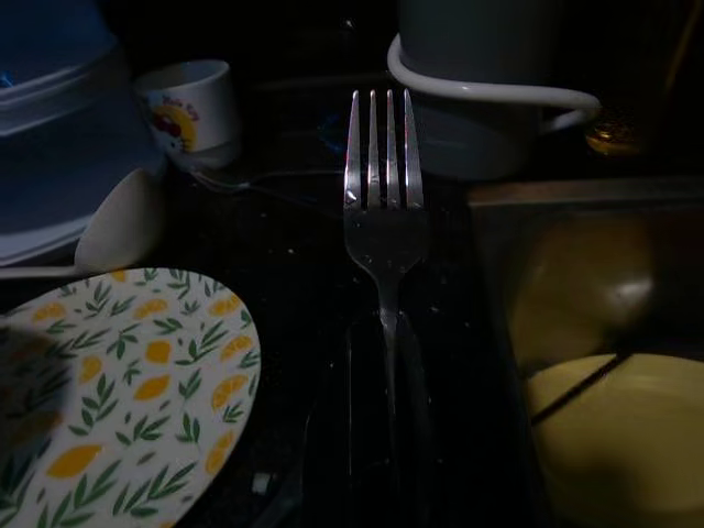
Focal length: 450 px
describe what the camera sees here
A dimly lit dark counter with a metal fork in the middle, a fruit-and-leaf patterned plate and a ladle-like utensil on the left, a small Hello Kitty cup behind, and a sink with a yellow dish on the right.

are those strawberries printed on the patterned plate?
No, they're lemons or oranges with green leaves.

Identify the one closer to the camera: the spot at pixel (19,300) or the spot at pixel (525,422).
The spot at pixel (525,422) is in front.

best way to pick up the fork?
Grip it by the handle, not the tines.

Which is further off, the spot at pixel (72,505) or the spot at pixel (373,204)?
The spot at pixel (72,505) lies farther out.

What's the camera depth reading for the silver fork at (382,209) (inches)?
Around 4.6 in.

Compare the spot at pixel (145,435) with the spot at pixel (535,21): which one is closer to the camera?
The spot at pixel (145,435) is in front.

